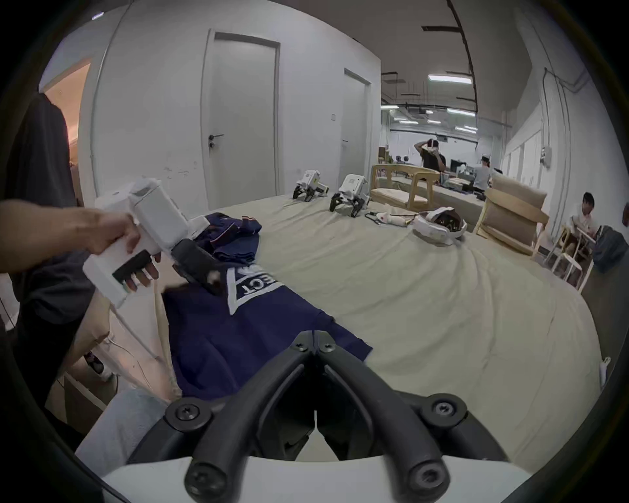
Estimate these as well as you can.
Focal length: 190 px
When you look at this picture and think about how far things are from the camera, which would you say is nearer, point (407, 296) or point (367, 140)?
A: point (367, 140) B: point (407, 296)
B
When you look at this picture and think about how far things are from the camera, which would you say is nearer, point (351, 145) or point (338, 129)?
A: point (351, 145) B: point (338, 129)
B
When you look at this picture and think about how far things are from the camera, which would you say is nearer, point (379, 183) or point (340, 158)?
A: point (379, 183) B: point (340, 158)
A
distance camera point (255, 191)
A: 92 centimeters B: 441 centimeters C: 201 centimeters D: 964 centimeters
C
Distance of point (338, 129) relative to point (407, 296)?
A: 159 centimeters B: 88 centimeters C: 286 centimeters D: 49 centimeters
C
